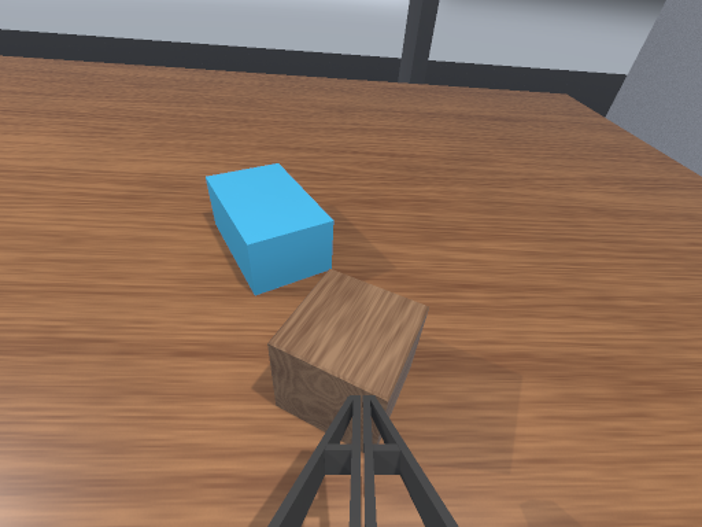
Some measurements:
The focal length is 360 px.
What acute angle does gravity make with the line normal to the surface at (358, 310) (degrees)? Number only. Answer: 0
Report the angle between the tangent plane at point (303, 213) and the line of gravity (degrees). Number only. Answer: 90
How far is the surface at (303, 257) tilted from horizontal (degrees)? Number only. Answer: 90
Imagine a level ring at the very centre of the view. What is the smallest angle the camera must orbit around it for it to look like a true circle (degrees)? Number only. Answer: 49
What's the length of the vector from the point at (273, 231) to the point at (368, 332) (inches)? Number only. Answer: 3.7
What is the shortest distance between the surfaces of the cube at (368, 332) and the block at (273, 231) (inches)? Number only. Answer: 1.8
